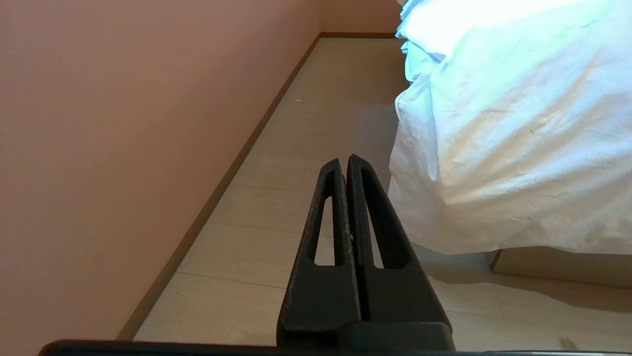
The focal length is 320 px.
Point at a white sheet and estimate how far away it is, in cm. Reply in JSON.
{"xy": [512, 156], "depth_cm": 50.6}
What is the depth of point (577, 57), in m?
0.494
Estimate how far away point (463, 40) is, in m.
0.559
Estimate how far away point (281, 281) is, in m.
0.865
